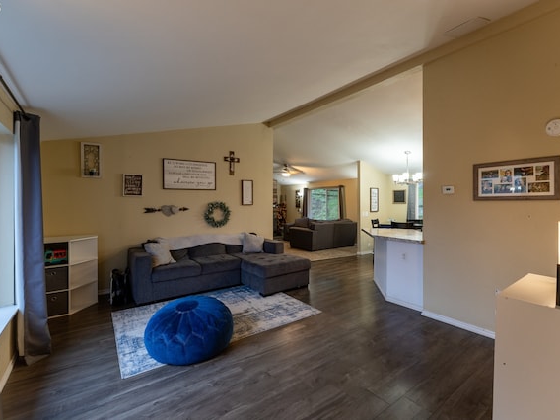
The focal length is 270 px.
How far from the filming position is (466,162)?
3021 mm

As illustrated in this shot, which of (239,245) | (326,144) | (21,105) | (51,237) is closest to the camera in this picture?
(21,105)

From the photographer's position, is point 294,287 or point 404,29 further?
point 294,287

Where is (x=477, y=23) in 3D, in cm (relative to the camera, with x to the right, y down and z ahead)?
(193, -183, 269)

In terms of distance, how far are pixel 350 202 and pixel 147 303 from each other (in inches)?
298

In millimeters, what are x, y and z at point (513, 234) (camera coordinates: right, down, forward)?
(2305, 239, 2732)

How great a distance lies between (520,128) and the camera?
8.75 feet

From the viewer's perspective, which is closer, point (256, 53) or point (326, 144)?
point (256, 53)

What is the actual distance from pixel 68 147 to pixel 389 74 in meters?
4.64

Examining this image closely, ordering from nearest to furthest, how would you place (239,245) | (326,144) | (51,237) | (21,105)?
(21,105)
(51,237)
(239,245)
(326,144)

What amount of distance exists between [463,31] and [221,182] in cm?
409

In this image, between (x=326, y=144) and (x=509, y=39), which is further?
(x=326, y=144)

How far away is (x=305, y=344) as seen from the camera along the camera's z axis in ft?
8.67

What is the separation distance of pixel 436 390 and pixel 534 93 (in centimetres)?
277

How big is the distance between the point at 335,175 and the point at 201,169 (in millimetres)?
5869

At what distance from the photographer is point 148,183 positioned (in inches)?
175

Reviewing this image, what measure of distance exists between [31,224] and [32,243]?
166mm

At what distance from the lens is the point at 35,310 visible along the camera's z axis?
232 cm

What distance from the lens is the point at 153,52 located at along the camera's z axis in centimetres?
205

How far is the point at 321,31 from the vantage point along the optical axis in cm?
233

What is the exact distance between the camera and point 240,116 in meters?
4.73

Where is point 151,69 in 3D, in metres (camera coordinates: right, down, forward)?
(-1.12, -1.22, 2.29)

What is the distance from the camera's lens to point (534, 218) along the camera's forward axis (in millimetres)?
2611
